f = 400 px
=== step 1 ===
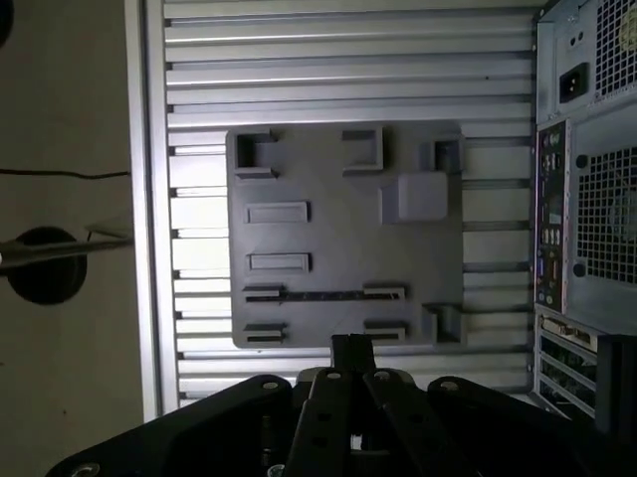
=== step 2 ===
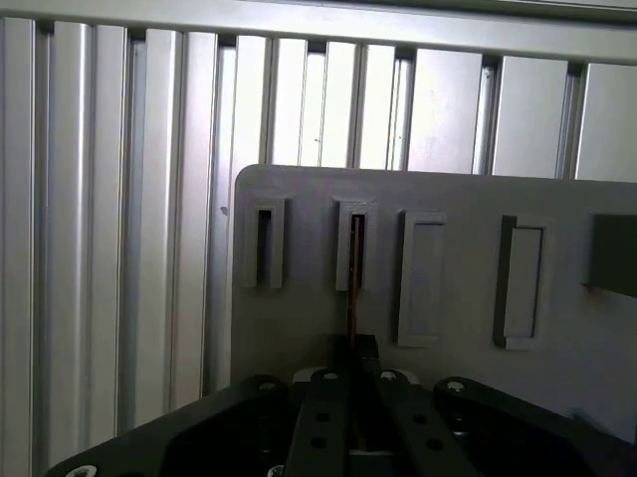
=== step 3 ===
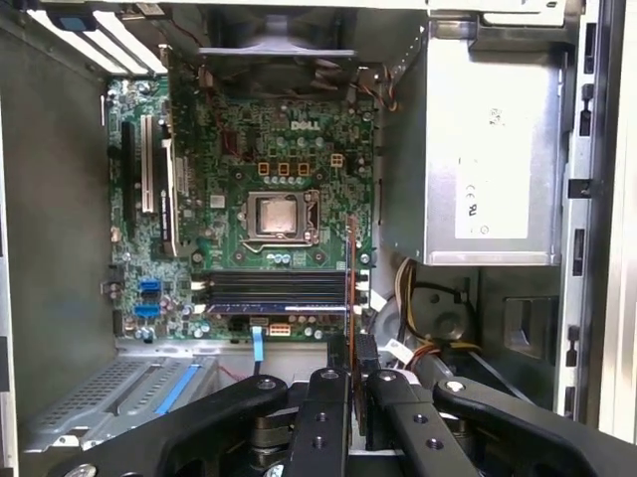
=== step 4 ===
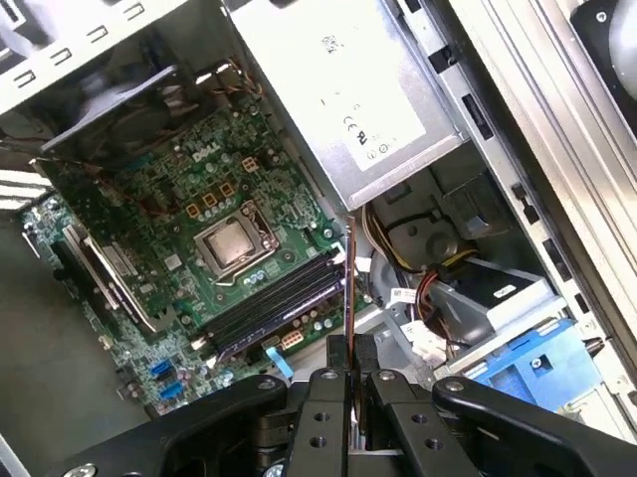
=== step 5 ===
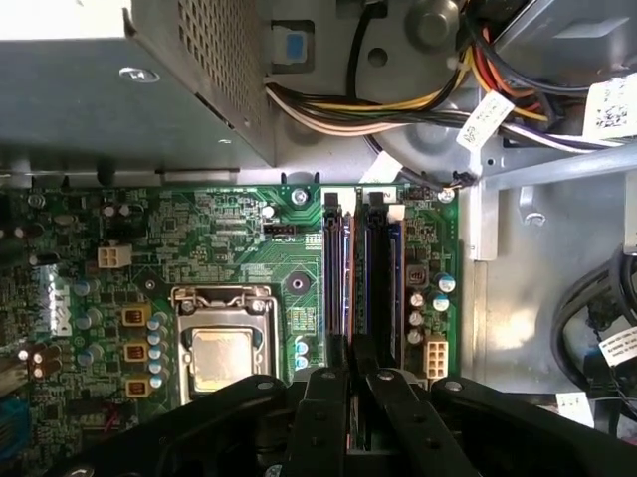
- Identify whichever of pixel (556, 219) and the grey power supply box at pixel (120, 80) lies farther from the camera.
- pixel (556, 219)
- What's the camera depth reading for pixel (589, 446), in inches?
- 3.1 inches
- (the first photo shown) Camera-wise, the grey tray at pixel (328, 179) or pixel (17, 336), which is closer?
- the grey tray at pixel (328, 179)
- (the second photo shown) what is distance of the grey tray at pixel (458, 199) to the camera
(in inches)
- 6.7 inches
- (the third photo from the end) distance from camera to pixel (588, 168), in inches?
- 8.6 inches
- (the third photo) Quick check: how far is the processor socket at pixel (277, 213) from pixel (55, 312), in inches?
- 7.5 inches
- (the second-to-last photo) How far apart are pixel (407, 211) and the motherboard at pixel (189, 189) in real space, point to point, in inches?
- 8.1 inches
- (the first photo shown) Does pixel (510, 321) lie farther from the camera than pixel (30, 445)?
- no
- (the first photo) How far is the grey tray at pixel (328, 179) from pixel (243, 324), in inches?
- 6.2 inches
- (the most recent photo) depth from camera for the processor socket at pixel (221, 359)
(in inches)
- 7.7 inches
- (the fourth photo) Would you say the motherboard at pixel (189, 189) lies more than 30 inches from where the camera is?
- no
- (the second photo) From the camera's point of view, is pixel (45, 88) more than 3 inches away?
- yes
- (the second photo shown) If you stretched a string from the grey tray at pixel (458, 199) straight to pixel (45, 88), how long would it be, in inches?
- 7.4 inches
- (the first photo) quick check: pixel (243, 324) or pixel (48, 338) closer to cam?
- pixel (243, 324)
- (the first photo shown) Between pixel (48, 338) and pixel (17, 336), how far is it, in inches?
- 3.9 inches
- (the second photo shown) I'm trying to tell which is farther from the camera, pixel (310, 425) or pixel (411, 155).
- pixel (411, 155)
